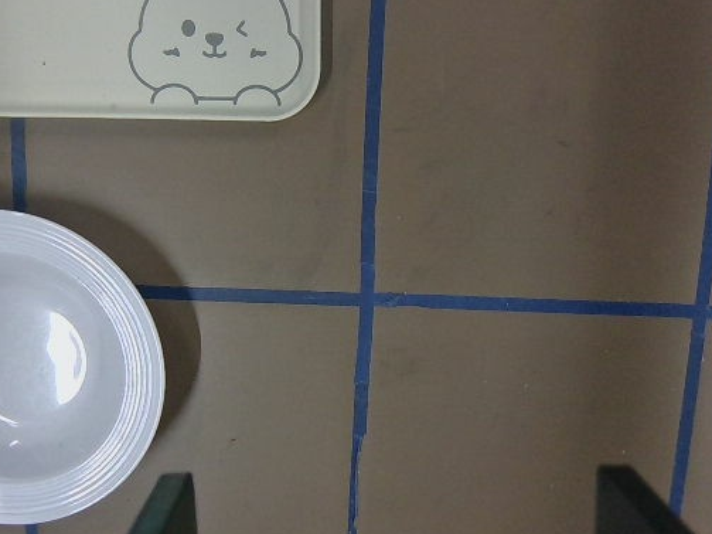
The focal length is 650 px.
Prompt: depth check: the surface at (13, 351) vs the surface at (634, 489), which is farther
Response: the surface at (13, 351)

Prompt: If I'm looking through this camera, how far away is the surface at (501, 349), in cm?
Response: ~47.7 centimetres

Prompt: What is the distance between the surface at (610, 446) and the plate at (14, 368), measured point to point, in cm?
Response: ~44.1 centimetres

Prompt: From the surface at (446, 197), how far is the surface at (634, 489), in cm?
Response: ~33.4 centimetres

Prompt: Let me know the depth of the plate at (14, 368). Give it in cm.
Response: ~47.5 centimetres

